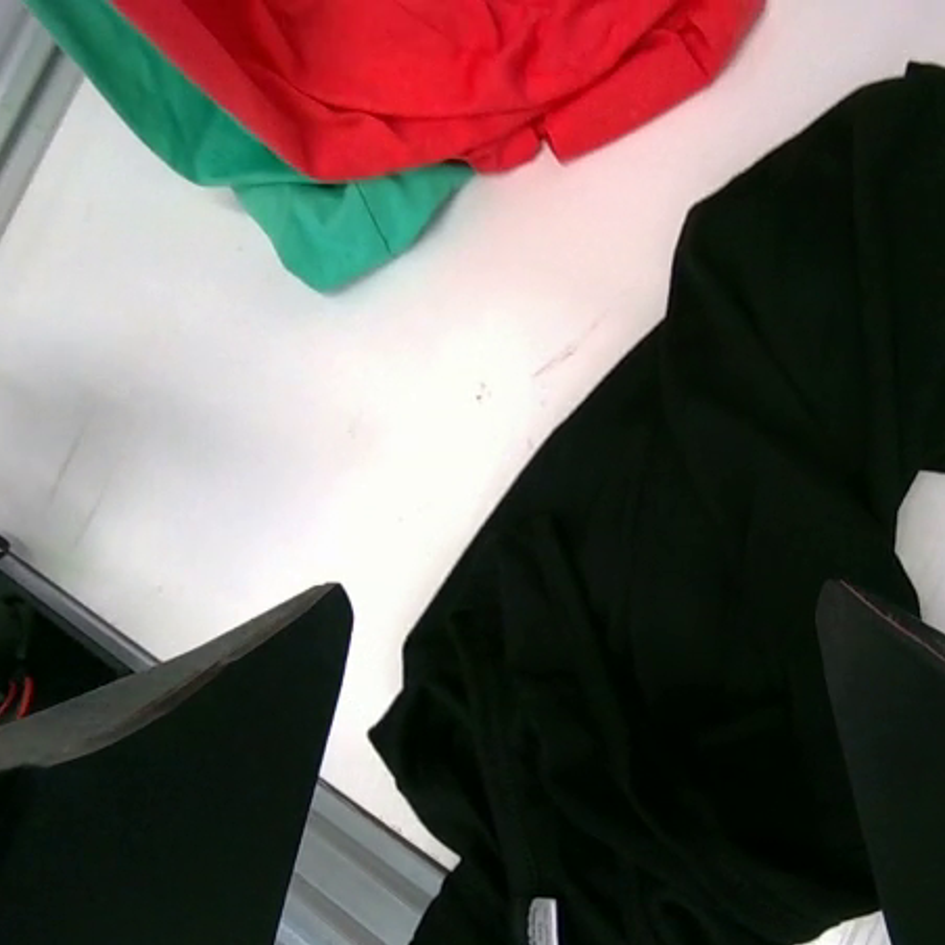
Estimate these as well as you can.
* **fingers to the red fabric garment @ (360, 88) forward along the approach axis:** 0.33 meters
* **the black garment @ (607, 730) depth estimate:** 0.31 meters
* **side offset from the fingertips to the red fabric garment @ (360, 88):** left: 0.11 meters
